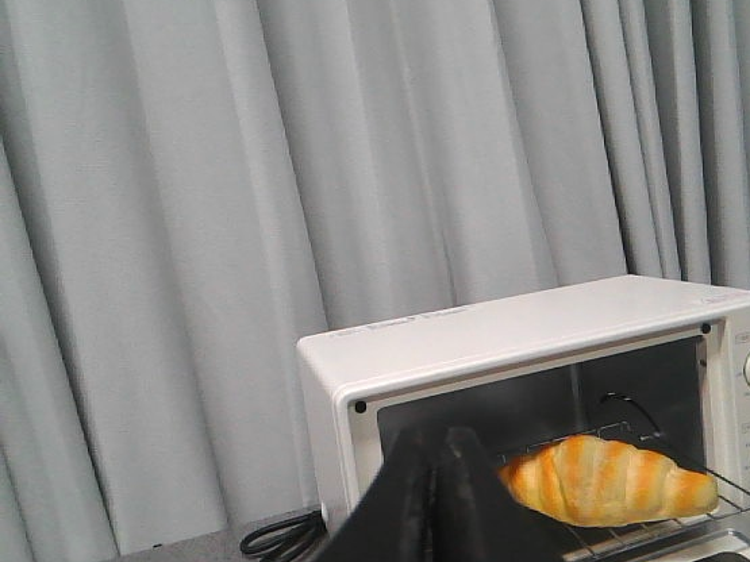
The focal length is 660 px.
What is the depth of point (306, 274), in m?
0.696
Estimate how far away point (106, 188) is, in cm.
63.5
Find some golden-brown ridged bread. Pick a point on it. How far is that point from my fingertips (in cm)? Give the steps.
Where the fingertips would meet: at (430, 477), depth ≈ 11.6 cm
Golden-brown ridged bread: at (587, 480), depth ≈ 45.4 cm
Forward = object depth − fingertip depth = 45.4 − 11.6 = 33.8 cm
Right of the fingertips ≈ 10.5 cm
Down from the fingertips ≈ 9.8 cm
Distance = √(forward² + right² + down²) = √(33.8² + 10.5² + 9.8²) = 36.7 cm
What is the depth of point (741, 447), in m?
0.512
